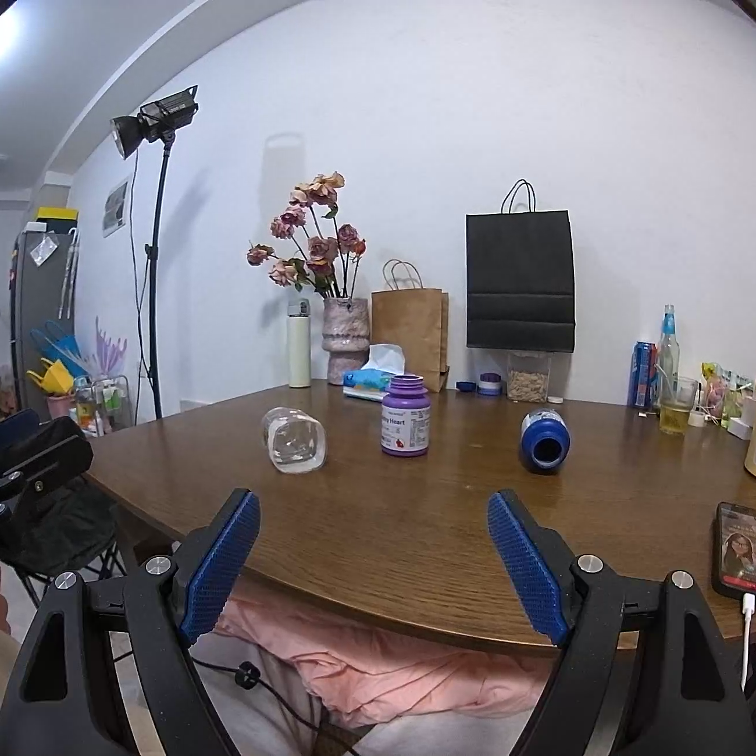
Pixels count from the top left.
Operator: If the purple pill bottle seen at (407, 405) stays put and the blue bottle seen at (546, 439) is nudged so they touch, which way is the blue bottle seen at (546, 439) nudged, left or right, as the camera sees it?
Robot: left
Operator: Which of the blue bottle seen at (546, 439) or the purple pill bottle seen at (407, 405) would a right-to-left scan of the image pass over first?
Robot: the blue bottle
